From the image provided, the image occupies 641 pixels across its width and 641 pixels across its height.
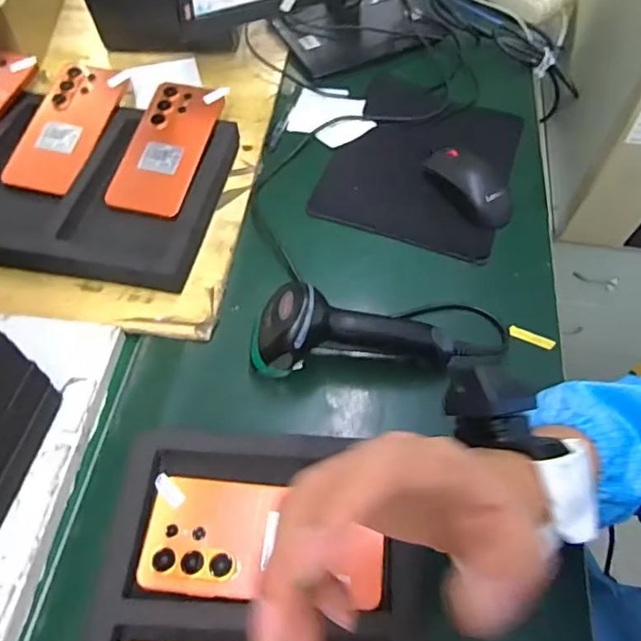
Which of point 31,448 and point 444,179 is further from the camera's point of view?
point 444,179

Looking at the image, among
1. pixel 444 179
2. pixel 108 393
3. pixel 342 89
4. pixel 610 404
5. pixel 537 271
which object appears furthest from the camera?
pixel 342 89

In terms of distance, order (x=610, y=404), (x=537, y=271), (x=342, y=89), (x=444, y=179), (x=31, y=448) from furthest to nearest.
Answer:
1. (x=342, y=89)
2. (x=444, y=179)
3. (x=537, y=271)
4. (x=31, y=448)
5. (x=610, y=404)

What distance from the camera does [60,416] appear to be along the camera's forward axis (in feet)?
1.426

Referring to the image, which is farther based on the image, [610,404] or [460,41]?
[460,41]

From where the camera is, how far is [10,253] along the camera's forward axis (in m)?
0.500

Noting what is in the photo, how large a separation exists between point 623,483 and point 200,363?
1.120ft

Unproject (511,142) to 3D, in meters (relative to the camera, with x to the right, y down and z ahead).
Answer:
(0.231, -0.215, 0.637)

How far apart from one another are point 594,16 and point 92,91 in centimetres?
65.4

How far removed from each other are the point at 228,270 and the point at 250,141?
184 mm

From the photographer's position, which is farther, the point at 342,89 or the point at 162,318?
the point at 342,89

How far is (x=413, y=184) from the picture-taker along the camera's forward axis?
59.9cm

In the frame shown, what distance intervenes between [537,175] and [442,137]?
0.121 meters

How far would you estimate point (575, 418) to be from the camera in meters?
0.338

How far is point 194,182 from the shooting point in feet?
1.807

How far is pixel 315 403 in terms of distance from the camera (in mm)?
452

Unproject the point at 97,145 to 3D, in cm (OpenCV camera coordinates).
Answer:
(-23.7, -18.7, 58.1)

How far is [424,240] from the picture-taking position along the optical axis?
56.2cm

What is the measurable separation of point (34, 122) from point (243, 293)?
306 millimetres

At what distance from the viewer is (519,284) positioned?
52.6cm

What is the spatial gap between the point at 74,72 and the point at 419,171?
15.86 inches

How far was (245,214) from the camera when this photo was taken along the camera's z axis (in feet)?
1.852

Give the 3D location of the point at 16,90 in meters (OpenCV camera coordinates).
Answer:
(-0.332, -0.252, 0.603)
